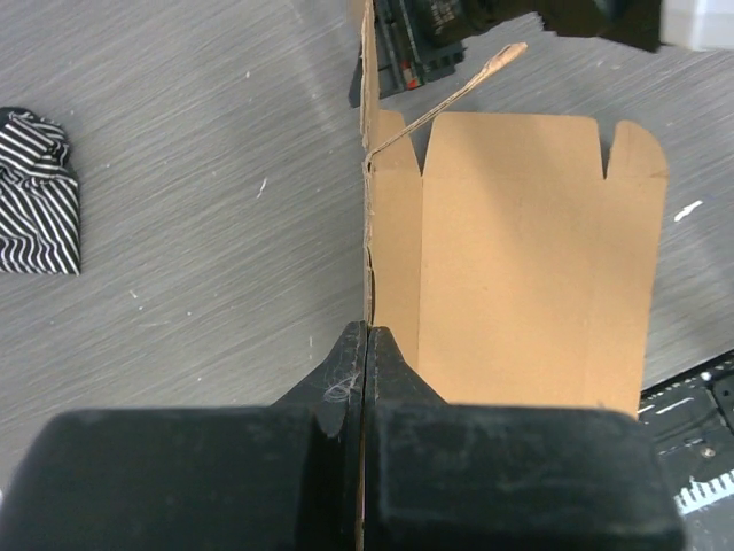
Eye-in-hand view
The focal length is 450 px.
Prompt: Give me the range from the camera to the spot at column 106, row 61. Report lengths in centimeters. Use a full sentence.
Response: From the viewpoint of this photo, the spot at column 106, row 61 is 49.2 cm away.

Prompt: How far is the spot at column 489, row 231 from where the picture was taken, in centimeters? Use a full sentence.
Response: The depth of the spot at column 489, row 231 is 42.9 cm.

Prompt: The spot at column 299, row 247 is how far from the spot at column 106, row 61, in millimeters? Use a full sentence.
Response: As the crow flies, the spot at column 106, row 61 to the spot at column 299, row 247 is 299 mm.

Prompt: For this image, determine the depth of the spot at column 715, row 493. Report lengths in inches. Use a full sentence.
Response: The distance between the lens and the spot at column 715, row 493 is 18.5 in.

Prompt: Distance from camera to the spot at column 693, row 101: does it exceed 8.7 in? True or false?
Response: True

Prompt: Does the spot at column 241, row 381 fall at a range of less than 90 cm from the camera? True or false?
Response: True

